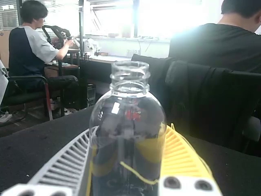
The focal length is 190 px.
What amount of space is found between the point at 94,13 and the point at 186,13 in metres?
1.206

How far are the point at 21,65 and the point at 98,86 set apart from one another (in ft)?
2.558

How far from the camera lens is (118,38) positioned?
2.178 m

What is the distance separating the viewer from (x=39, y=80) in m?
1.455

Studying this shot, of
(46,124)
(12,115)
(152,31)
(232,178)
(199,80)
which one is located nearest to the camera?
(232,178)

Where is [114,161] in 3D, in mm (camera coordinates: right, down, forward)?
(-6, 33, 92)

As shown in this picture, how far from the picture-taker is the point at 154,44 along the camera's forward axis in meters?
2.078

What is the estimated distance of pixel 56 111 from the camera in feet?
6.052

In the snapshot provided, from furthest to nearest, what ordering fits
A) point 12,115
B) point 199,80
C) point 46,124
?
point 12,115 → point 199,80 → point 46,124

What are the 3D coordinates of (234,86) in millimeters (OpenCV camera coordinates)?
(320, -26, 549)

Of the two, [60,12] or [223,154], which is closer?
[223,154]

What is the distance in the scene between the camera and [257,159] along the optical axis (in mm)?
374

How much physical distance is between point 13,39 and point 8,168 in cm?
139.4

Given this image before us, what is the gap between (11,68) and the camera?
1.460m

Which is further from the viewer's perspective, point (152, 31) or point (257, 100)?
point (152, 31)

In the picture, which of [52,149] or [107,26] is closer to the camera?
[52,149]

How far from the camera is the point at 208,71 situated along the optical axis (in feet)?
1.837

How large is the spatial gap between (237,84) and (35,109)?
6.232ft

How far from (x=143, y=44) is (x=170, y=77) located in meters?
1.638

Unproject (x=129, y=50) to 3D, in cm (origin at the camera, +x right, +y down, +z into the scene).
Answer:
(3.5, -52.5, 215.3)

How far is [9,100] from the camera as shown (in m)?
1.373

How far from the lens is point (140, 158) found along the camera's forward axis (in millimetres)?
91

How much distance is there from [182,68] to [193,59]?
0.110 m
